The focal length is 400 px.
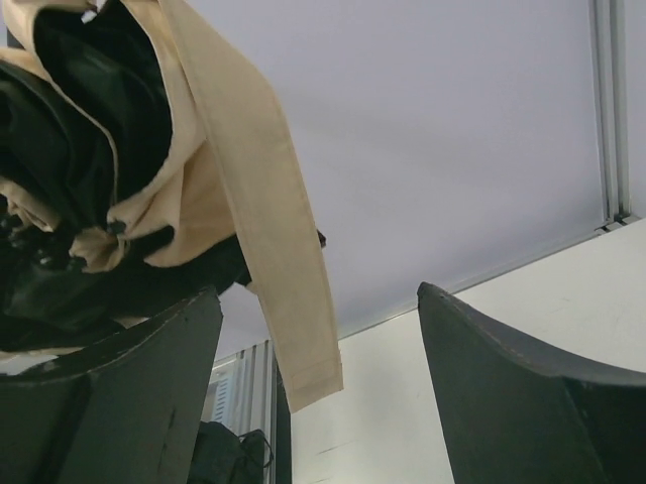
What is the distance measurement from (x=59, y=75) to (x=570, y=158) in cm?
78.4

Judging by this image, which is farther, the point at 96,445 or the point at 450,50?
the point at 450,50

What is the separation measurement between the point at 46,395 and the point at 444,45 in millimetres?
651

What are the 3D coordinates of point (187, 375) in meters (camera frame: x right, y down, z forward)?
(-0.039, 0.036, 0.111)

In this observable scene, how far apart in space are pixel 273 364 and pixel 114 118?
0.733m

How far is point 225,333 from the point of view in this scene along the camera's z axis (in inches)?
33.00

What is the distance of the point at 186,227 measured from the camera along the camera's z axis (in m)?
0.149

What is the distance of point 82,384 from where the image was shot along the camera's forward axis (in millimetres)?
64

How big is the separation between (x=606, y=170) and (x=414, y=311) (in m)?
0.427

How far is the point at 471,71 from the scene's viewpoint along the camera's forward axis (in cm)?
60.1

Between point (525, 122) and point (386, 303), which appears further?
point (386, 303)

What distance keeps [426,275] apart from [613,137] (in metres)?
0.397

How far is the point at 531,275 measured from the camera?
691mm

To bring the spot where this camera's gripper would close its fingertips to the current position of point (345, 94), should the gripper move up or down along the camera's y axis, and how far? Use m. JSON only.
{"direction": "up", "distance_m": 0.253}

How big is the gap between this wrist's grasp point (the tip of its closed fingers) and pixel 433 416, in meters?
0.499

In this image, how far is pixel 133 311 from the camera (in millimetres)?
149

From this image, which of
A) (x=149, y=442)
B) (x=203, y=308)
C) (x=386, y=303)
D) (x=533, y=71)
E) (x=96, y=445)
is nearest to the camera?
(x=96, y=445)

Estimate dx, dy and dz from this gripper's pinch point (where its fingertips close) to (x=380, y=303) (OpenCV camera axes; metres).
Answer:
(0.119, 0.099, 0.679)

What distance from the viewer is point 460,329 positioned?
0.105 meters

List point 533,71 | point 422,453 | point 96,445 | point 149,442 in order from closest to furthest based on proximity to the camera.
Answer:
point 96,445
point 149,442
point 422,453
point 533,71

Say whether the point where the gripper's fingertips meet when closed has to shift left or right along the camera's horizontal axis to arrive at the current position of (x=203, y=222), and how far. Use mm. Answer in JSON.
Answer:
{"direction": "left", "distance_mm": 45}

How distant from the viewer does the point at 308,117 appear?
0.617m

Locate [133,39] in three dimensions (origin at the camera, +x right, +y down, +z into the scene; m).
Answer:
(-0.058, -0.063, 0.119)

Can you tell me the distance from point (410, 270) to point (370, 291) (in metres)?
0.091

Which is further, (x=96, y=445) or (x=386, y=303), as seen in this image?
(x=386, y=303)

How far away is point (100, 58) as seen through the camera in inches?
4.42

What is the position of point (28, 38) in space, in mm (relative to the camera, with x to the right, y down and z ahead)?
(-81, -57, 107)
